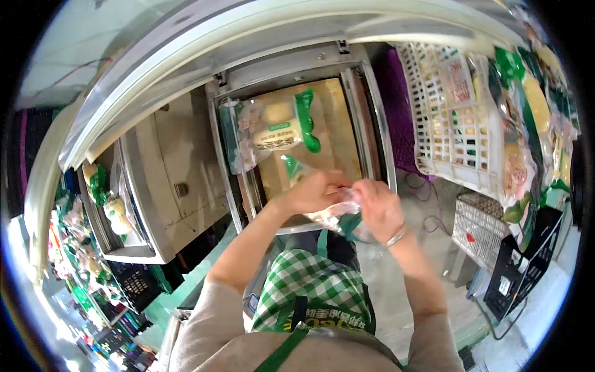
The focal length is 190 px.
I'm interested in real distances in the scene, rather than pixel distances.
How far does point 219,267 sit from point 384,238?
0.914 ft

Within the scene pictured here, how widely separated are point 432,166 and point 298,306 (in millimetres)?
470

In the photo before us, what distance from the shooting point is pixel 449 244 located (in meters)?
1.08

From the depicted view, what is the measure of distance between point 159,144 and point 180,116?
0.14 m

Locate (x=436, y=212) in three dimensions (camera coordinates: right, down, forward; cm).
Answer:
(97.5, 19.0, 103.5)

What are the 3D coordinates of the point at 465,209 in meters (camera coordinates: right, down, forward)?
(1.159, 0.168, 0.902)

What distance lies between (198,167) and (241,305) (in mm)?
425

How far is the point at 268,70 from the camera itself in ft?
1.34

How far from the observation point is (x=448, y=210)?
104.2 centimetres

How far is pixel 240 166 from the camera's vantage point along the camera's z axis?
0.49 metres

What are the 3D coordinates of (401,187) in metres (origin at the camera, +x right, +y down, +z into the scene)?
(0.616, 0.019, 0.975)

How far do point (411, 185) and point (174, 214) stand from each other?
45.73 inches

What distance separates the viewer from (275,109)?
486 millimetres

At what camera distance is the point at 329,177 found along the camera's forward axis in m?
0.33

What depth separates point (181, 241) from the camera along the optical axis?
392 millimetres

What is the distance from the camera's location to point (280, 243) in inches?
45.54

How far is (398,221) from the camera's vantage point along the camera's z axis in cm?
27.2

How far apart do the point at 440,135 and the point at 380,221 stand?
253 millimetres
